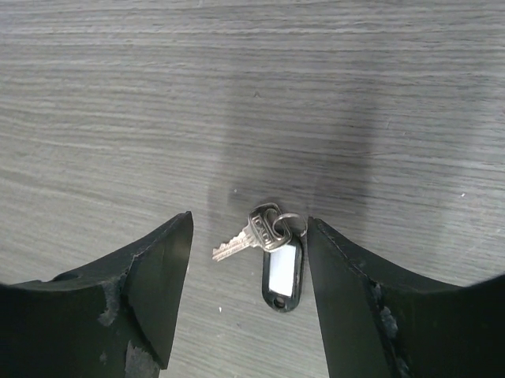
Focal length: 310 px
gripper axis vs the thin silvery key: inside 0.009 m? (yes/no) no
